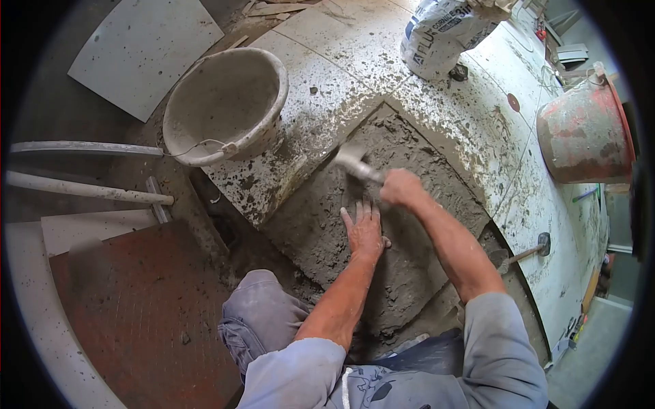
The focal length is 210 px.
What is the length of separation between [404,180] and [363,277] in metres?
0.206

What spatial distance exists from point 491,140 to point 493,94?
23.5 cm

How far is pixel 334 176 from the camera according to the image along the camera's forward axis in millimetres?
535

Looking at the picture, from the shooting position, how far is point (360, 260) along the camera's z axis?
0.413m

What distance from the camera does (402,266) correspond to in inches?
21.01

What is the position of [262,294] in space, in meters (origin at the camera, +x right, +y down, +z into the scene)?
(-0.087, 0.115, 0.257)

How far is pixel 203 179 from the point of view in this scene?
58.2 centimetres

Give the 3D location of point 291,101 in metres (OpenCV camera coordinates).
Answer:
(-0.100, -0.301, 0.525)

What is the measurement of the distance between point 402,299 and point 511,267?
532mm

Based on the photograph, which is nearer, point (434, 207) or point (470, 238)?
point (470, 238)

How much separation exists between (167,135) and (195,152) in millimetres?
91

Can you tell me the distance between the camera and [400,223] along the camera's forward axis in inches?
20.91

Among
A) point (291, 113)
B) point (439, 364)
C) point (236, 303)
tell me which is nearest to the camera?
point (236, 303)

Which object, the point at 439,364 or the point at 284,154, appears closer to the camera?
the point at 439,364

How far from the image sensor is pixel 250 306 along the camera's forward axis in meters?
0.244

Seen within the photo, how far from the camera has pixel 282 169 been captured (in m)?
0.525

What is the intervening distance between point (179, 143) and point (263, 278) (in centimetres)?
34.2

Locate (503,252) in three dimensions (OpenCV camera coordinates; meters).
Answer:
(0.576, 0.143, 0.497)

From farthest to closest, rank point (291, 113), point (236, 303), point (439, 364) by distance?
point (291, 113) → point (439, 364) → point (236, 303)

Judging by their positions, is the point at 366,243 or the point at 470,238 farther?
the point at 366,243

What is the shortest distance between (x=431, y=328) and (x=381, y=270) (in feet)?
1.081

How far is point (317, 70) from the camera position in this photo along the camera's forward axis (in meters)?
0.527

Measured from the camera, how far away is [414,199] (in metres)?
0.370
